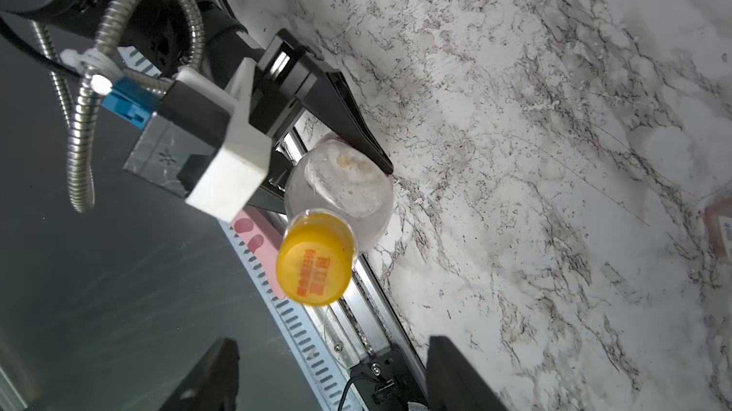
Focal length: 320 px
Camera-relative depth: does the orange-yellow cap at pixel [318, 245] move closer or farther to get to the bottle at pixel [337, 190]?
farther

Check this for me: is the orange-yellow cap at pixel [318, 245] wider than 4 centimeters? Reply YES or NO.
NO

